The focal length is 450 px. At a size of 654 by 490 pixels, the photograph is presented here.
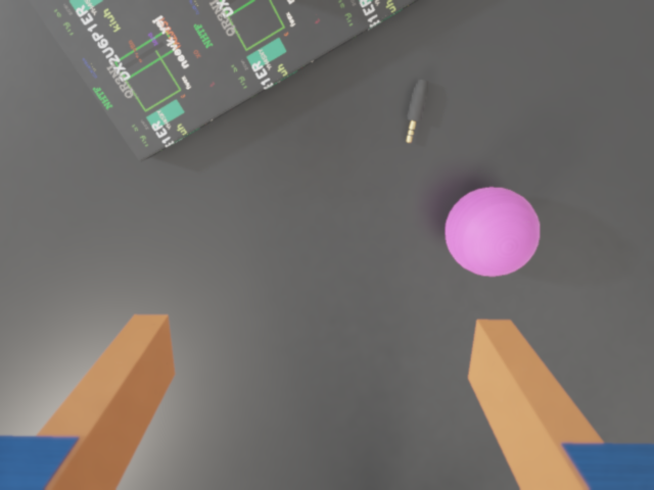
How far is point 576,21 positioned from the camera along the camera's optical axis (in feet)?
0.899

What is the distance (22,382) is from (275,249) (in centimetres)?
22.9

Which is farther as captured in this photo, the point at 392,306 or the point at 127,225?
the point at 392,306

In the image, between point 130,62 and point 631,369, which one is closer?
point 130,62

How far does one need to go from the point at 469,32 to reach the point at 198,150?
7.29 inches

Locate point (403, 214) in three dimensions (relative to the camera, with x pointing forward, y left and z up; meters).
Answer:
(0.313, -0.053, 0.021)

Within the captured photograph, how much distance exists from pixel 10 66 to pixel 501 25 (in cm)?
30.0

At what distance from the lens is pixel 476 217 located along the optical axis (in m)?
0.267

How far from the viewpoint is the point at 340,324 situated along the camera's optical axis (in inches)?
13.45

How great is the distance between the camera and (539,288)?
0.335 meters

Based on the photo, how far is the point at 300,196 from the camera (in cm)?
30.7

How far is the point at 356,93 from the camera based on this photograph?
285 mm

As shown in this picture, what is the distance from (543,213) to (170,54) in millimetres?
263

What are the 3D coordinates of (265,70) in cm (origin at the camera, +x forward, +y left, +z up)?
(26.1, 3.6, 10.1)

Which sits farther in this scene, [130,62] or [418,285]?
[418,285]

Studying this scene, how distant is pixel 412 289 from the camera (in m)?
0.333

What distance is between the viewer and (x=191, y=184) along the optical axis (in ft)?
0.991
